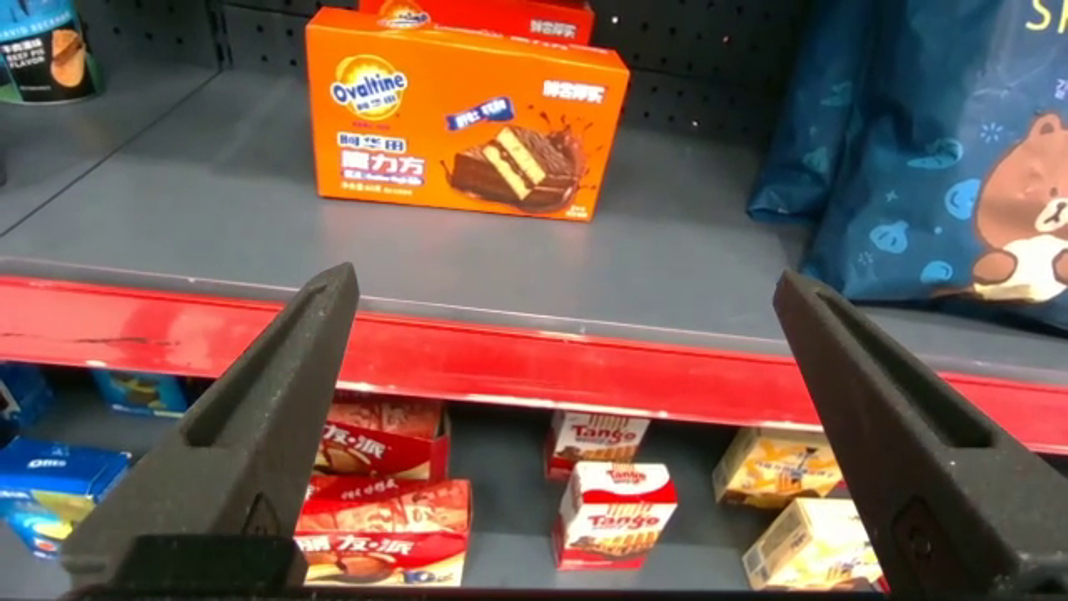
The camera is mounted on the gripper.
(1) Let's figure out how wide the orange box at (x=464, y=124) is. Give it in cm. Just the number.
Solution: 10.2
(2) What is the longest measurement of the orange box at (x=464, y=124)? Give it in cm. Just the number.
Solution: 17.4
